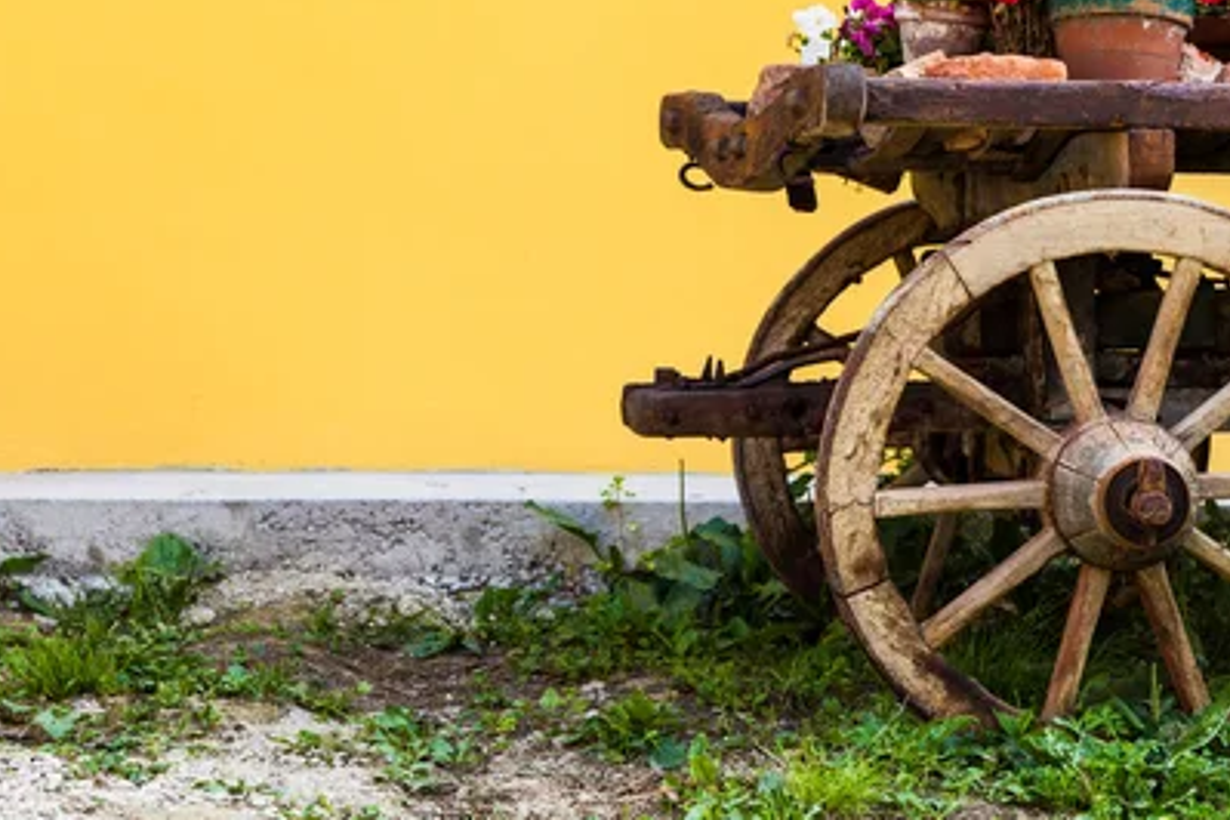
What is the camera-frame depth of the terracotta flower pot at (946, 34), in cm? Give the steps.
Edge pixels: (897, 26), (988, 26)
True size across the line of sight ~ 16.6 cm
Size in the image = 988 - 897 = 91 px
Focal length ~ 2500 px
Distance = focal length * true size / size in the image = 2500 * 16.6 / 91 = 456.0 cm
